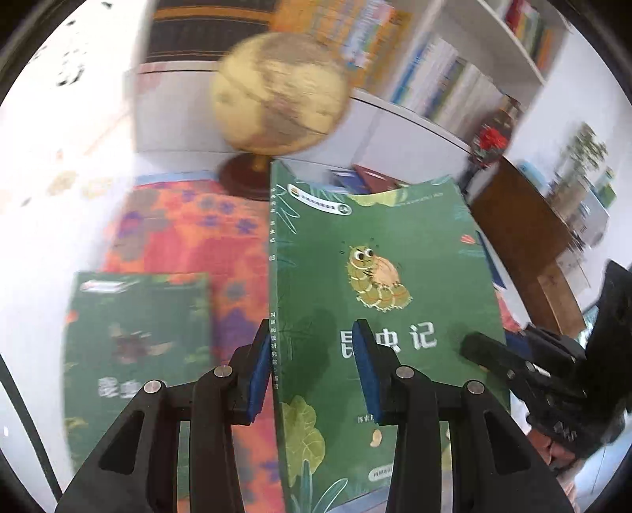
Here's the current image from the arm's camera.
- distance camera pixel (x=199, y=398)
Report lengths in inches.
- 2.5in
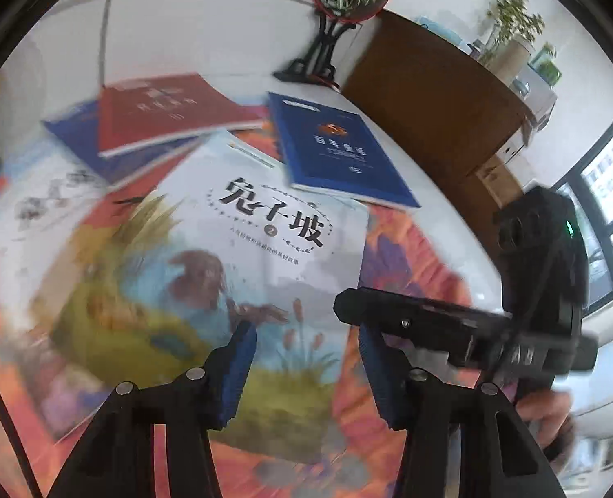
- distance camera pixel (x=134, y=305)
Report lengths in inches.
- 4.6in
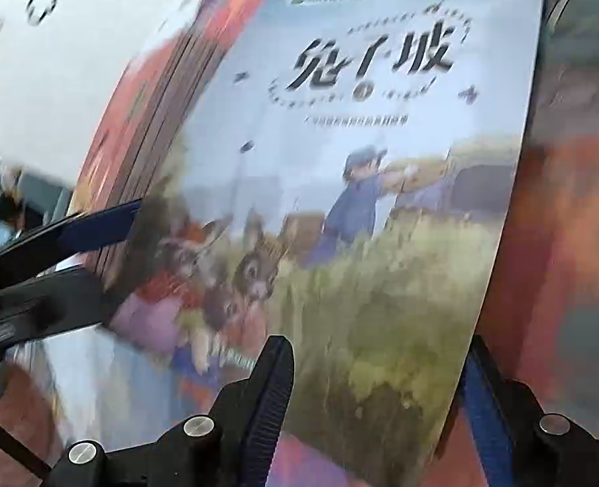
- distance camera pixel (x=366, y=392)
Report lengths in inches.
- 5.7in
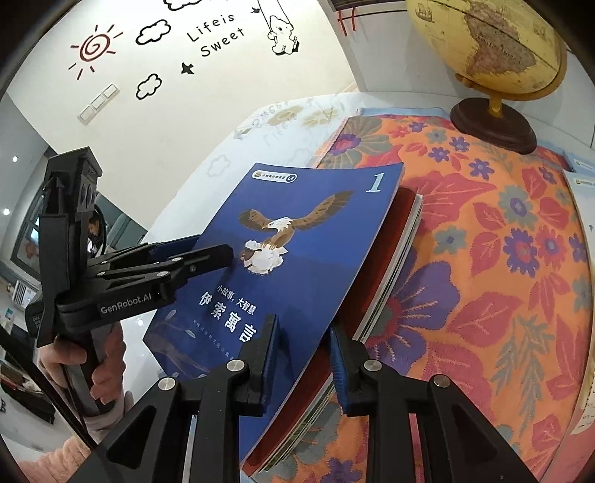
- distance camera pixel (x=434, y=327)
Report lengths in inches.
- 5.1in
